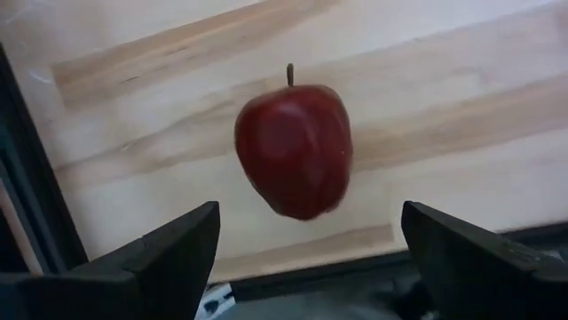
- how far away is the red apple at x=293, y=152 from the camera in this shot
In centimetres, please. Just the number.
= 13.9
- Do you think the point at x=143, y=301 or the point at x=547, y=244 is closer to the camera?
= point at x=143, y=301
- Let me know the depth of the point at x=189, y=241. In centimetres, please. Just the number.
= 8.0
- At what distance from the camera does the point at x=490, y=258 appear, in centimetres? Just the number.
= 6.6
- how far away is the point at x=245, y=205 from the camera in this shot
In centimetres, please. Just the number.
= 21.3
